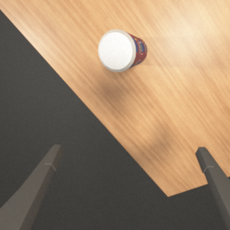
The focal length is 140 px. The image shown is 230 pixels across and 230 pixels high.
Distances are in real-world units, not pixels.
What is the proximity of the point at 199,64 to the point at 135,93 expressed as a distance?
14.7cm

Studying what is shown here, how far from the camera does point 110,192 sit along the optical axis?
1596mm

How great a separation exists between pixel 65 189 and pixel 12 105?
1111 millimetres

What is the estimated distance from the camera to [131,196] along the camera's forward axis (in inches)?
59.54

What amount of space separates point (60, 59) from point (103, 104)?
0.501 ft

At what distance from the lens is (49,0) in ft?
1.065

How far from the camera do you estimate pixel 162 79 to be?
309 mm

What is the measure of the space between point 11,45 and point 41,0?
116.2 centimetres

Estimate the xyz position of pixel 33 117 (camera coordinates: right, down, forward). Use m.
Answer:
(-0.779, 0.020, 1.487)

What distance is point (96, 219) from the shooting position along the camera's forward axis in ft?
6.231

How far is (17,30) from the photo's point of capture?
116.4 centimetres

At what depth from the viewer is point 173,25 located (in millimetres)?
264

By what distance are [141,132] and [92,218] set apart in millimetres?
2055

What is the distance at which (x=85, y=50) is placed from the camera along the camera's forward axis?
0.342 metres

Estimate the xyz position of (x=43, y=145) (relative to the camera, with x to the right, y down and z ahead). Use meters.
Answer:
(-0.759, 0.330, 1.622)

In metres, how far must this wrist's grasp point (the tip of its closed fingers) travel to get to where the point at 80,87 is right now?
0.306

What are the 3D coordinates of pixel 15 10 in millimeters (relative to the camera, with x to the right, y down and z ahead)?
(-228, -243, 359)

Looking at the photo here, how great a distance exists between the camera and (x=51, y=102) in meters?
1.341

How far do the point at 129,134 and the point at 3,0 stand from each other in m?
0.434
